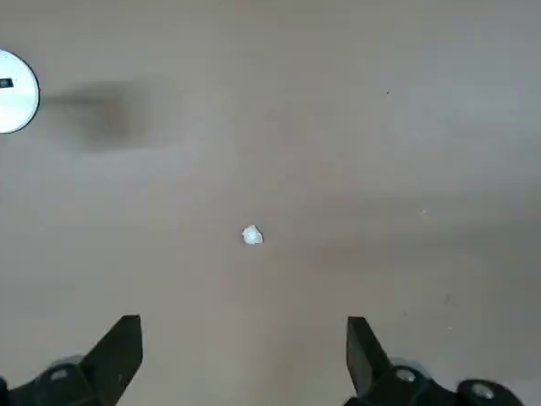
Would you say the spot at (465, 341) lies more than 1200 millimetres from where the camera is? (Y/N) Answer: N
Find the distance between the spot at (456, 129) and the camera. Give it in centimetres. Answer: The depth is 62.4 centimetres.
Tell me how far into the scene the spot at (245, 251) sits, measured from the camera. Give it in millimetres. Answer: 635 millimetres or so.
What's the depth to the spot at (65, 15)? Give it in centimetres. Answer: Close to 58.4 centimetres.
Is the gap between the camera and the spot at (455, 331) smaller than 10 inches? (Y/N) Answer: N
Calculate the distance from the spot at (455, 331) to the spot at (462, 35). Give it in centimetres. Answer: ~53.4 centimetres
